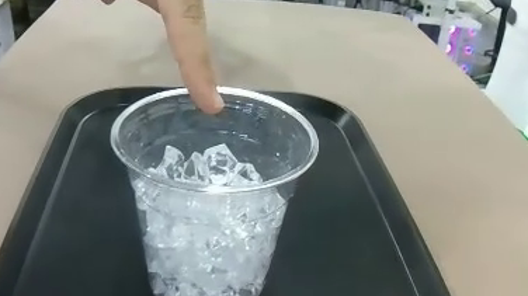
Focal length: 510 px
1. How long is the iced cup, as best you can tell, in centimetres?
11.4
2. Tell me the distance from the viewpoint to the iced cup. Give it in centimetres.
20.8
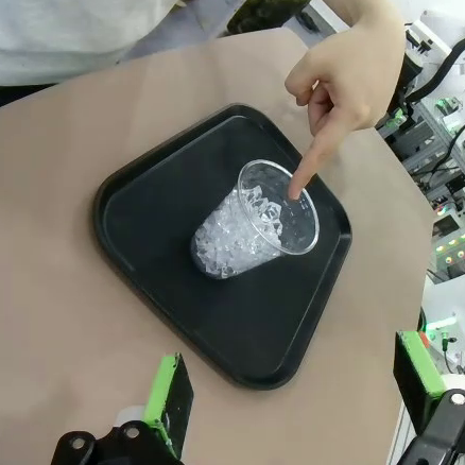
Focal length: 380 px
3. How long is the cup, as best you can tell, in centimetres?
11.7
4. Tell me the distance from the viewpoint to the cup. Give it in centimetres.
30.8
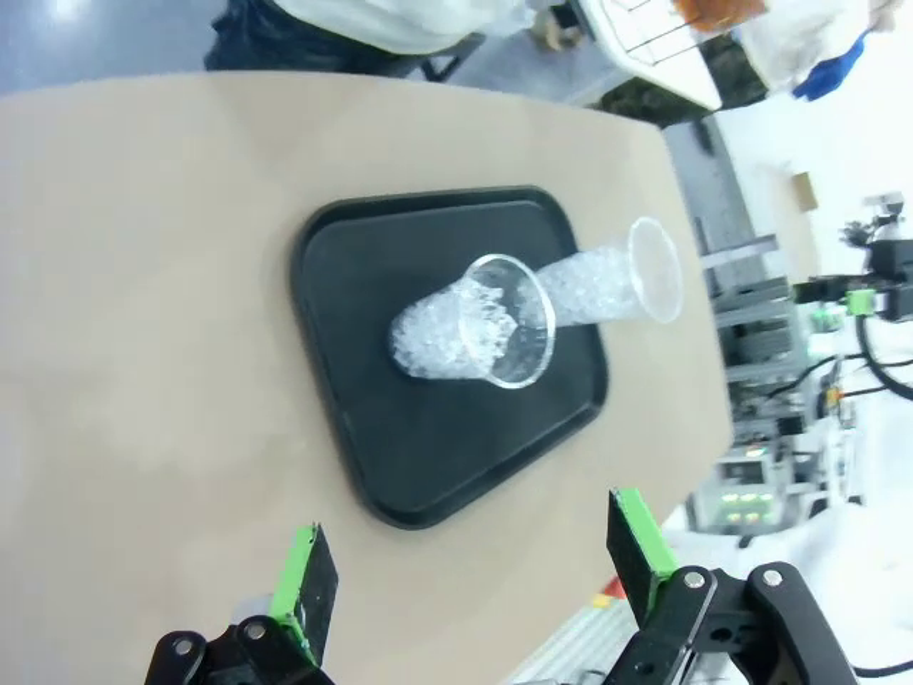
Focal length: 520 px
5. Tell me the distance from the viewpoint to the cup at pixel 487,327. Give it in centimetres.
38.0
